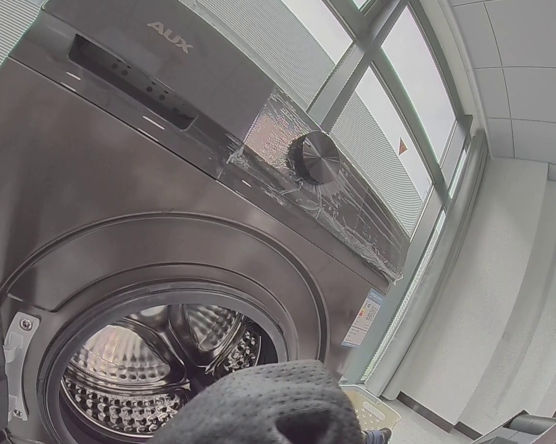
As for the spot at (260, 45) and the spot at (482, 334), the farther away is the spot at (482, 334).
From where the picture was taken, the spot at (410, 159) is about 1.79 m away.
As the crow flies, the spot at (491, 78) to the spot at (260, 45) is 1.98 m.
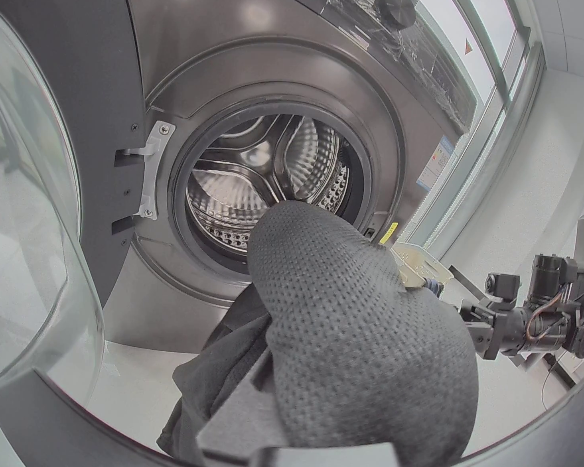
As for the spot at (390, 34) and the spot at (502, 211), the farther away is the spot at (502, 211).
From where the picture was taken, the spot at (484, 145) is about 1.34 m away.
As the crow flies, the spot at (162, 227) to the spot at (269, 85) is 0.24 m.
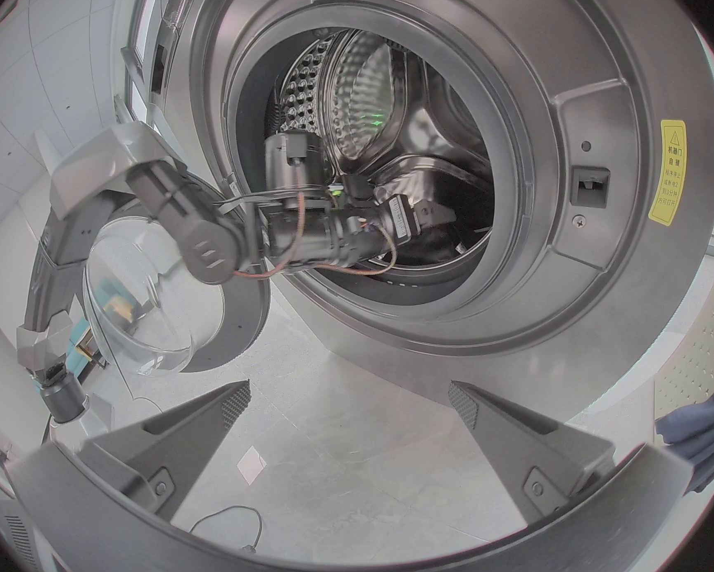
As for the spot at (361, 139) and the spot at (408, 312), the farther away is the spot at (361, 139).
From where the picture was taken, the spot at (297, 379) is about 0.63 m away.
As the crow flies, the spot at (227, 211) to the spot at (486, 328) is 0.37 m.
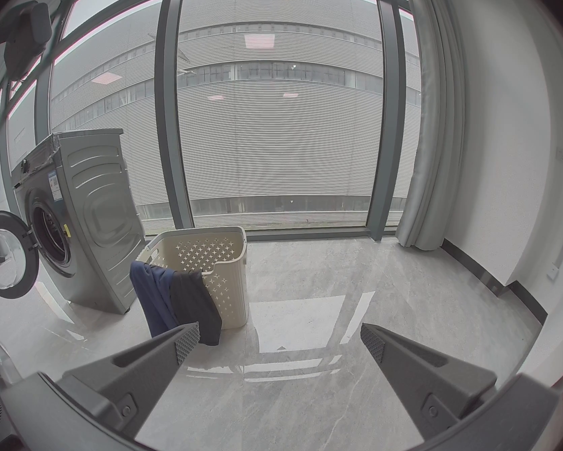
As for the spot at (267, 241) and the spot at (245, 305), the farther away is the spot at (267, 241).
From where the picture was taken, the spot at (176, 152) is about 1.00 m away.
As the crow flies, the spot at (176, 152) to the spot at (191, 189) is 0.28 m.
